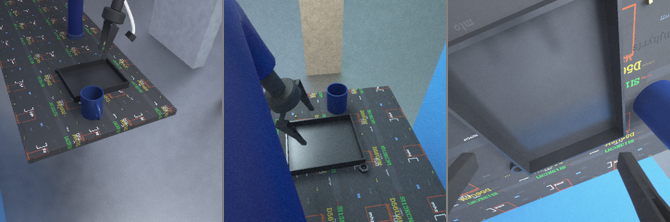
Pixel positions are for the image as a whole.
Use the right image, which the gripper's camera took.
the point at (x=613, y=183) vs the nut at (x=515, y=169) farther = The point at (x=613, y=183).
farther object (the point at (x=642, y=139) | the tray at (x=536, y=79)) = The point at (x=642, y=139).
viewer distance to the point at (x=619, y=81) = 0.179 m.
